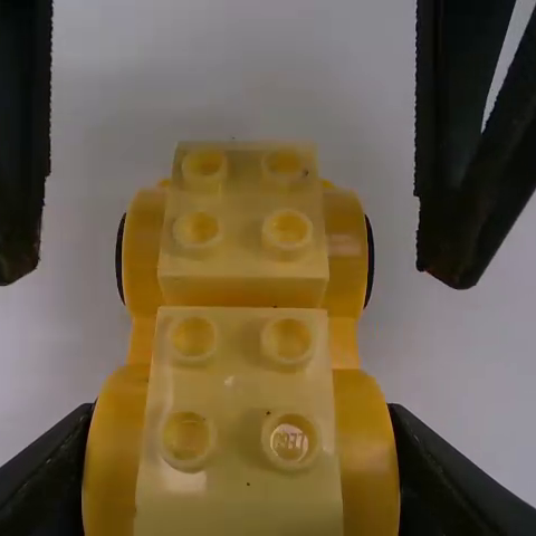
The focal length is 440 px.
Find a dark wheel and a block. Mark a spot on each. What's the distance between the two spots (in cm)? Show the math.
Dark wheel: pixel (118, 246), depth ≈ 10.0 cm
Block: pixel (240, 460), depth ≈ 6.5 cm
Offset across the image ≈ 4.4 cm
Depth offset = 10.0 - 6.5 = 3.5 cm
Straight-line distance = √(offset across the image² + depth offset²) = √(4.4² + 3.5²) = 5.6 cm
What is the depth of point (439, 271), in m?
0.077
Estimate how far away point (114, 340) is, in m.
0.119
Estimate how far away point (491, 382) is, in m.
0.111
